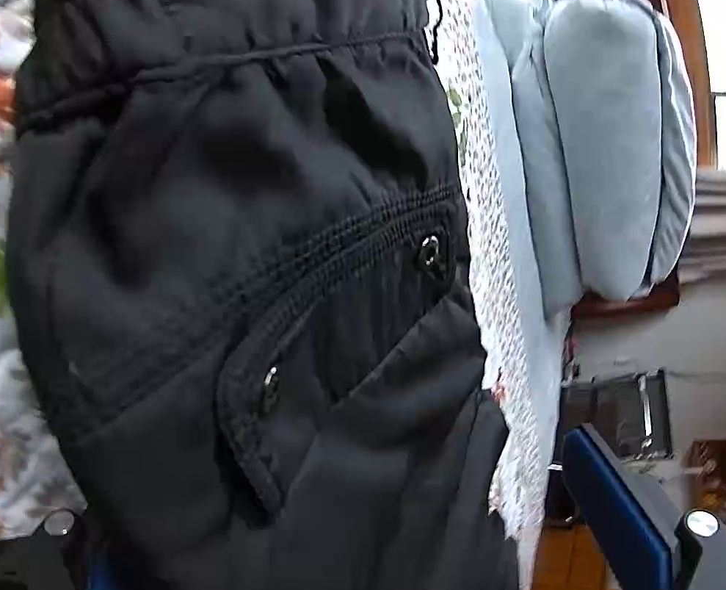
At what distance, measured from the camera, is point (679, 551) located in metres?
0.058

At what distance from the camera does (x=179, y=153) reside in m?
0.091

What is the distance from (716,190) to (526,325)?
1.587 metres

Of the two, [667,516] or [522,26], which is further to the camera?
[522,26]

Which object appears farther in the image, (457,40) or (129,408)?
(457,40)

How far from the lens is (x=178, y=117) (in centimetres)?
8.8

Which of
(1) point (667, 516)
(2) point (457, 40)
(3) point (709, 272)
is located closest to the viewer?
(1) point (667, 516)

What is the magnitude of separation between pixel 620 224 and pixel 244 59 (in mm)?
1023

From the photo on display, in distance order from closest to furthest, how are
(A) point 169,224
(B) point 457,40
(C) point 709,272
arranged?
1. (A) point 169,224
2. (B) point 457,40
3. (C) point 709,272

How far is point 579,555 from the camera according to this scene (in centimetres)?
172.7

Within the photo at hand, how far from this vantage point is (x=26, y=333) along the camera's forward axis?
0.071 m

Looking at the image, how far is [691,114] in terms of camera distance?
2.784 feet

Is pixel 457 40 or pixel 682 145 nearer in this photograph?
pixel 457 40

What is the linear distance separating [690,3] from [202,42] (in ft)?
7.500

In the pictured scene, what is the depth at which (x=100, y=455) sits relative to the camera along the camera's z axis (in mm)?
75

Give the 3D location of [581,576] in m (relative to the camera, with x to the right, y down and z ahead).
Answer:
(1.008, 1.310, 1.622)

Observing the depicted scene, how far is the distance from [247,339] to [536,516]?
972 mm

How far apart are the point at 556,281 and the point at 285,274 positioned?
1.077 meters

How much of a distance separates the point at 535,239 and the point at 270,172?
1.020 meters

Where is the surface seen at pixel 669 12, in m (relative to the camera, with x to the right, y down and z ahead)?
(1.331, -1.271, 1.355)

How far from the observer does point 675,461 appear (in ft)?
7.965

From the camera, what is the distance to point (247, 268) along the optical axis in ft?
0.345

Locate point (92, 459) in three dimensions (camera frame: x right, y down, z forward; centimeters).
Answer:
(-5.5, 3.2, 7.4)
